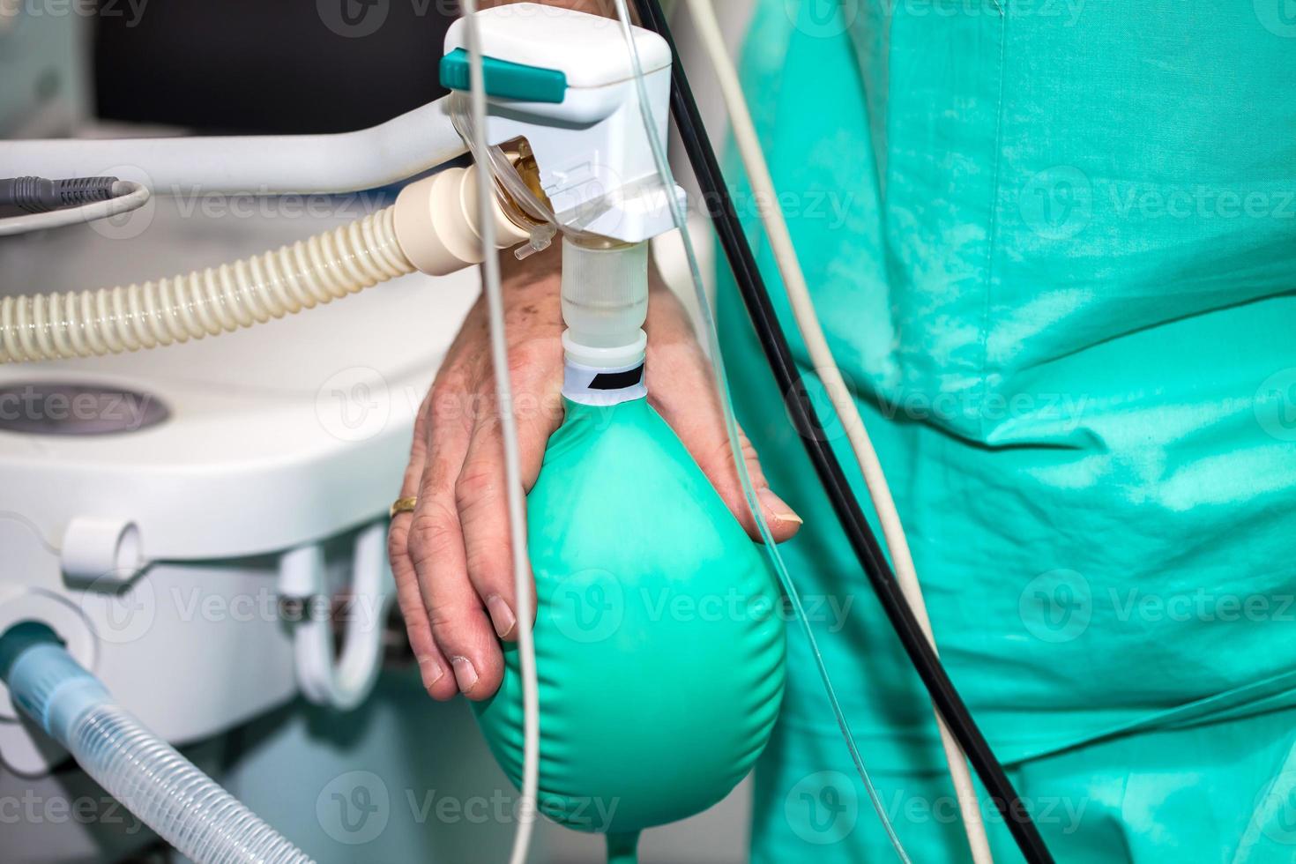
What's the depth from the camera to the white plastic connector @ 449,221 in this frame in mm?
571 mm.
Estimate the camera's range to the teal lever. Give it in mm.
505 mm.
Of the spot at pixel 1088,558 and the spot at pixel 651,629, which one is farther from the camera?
The spot at pixel 1088,558.
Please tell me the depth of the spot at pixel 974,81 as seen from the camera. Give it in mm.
627 mm.
